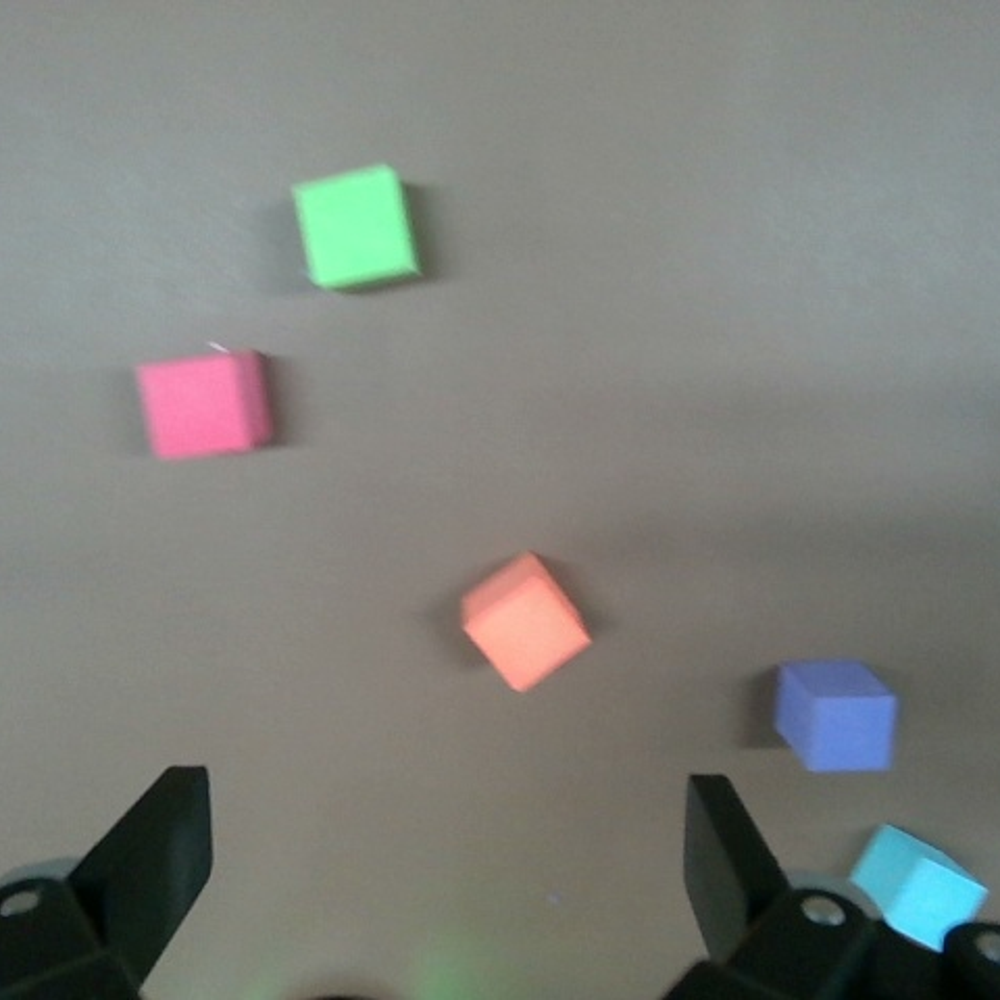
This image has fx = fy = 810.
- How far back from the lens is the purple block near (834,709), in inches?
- It's about 22.6 inches away.
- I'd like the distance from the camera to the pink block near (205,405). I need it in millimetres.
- 507 millimetres or so.
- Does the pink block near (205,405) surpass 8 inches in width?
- no
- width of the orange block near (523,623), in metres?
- About 0.069 metres across.
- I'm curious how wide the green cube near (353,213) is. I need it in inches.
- Roughly 2.6 inches.
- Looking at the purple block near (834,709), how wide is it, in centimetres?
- Best guess: 8.6 centimetres.
